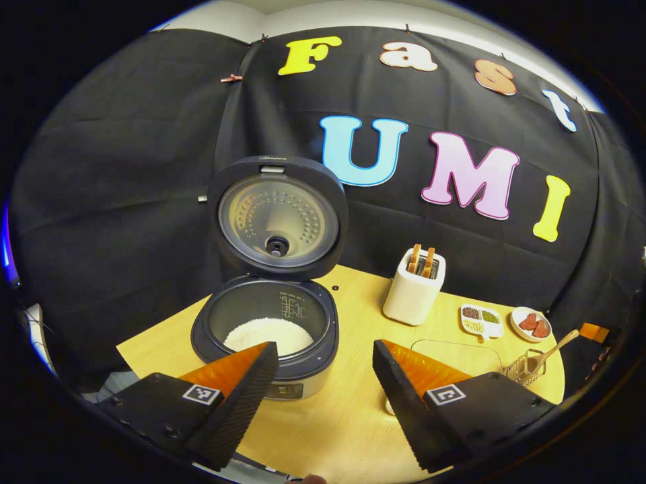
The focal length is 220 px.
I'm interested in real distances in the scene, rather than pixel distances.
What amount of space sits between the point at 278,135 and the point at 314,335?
858 mm

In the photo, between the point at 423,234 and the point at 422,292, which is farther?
the point at 423,234

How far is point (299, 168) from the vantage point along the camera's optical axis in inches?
10.61

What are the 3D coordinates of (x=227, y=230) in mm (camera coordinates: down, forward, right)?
(-25, 363, -174)

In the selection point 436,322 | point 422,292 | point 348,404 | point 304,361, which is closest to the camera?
point 304,361

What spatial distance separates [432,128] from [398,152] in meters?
0.176

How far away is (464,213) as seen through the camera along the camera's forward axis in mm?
652

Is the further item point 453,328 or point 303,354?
point 453,328

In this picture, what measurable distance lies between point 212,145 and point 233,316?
88.4cm

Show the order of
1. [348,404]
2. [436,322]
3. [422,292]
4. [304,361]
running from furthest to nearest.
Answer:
[436,322] → [422,292] → [348,404] → [304,361]

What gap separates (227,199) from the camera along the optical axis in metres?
0.316

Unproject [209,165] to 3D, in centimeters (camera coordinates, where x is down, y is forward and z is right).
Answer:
(-40.9, 84.4, -52.7)

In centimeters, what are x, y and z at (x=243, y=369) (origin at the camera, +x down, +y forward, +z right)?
(8.0, 9.5, -4.5)

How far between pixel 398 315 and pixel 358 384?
0.251m

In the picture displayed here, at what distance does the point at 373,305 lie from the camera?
600mm

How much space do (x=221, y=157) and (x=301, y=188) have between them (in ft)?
2.668

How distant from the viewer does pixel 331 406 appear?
278 millimetres

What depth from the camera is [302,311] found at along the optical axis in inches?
16.21

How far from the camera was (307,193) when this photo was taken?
0.309 meters

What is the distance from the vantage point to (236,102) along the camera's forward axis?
2.562 ft

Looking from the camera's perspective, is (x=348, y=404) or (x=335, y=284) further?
(x=335, y=284)

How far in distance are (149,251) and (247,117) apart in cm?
80.1

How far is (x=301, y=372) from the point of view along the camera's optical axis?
0.228 metres
